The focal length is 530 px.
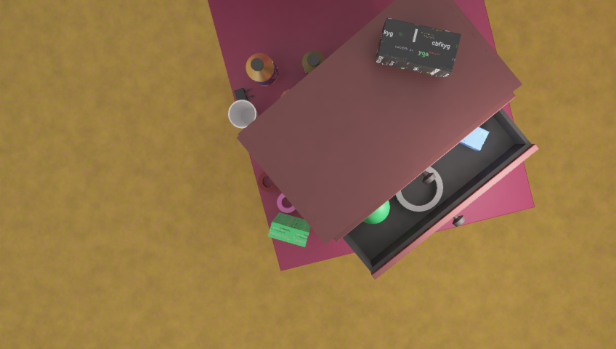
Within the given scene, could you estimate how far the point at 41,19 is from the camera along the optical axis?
230.8cm

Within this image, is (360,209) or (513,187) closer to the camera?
(360,209)

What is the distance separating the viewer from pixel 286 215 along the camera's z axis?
1439 millimetres

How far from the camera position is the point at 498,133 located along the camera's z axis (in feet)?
3.699

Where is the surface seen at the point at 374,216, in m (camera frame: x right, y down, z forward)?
(0.135, 0.085, 1.084)

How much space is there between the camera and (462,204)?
106.4cm

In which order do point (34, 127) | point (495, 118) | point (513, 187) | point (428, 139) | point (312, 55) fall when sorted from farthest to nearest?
point (34, 127)
point (513, 187)
point (312, 55)
point (495, 118)
point (428, 139)

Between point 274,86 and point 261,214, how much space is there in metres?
0.971

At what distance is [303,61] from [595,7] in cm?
151.7

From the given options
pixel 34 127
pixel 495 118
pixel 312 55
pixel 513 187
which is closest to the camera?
pixel 495 118

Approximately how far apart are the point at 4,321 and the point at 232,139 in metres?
1.324

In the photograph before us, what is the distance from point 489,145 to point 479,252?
126.0cm

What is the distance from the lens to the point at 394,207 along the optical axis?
1148 millimetres

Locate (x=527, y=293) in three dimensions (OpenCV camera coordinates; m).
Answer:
(0.937, 0.506, 2.276)

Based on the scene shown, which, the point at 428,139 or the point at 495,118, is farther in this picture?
the point at 495,118

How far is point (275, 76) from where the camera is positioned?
139.7cm

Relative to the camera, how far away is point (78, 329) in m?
2.386

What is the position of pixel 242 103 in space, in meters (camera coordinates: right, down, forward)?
(-0.167, -0.182, 1.370)

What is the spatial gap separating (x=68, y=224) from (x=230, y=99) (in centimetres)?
90.7

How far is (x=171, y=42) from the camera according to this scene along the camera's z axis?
228.6 centimetres

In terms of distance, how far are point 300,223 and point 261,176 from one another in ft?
0.569

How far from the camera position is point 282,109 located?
3.157 feet

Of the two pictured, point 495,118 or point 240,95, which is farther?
point 240,95
